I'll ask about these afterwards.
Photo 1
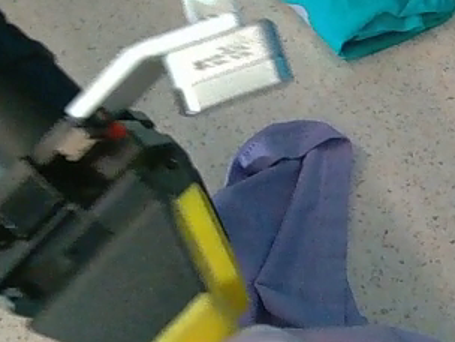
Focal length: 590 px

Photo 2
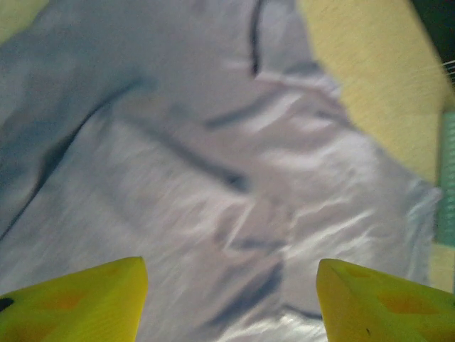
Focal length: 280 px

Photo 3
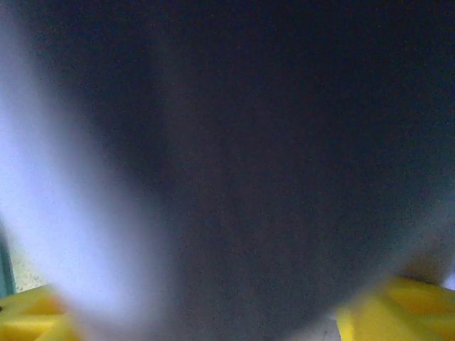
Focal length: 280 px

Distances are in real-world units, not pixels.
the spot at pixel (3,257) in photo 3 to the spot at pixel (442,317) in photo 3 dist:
42.1cm
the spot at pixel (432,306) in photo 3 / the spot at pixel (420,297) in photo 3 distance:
0.4cm
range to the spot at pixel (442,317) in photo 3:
5.9cm
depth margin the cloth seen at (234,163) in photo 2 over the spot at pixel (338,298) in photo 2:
14.0cm
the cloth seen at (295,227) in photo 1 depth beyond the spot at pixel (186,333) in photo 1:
19.1cm
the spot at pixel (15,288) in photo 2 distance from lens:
13.2cm
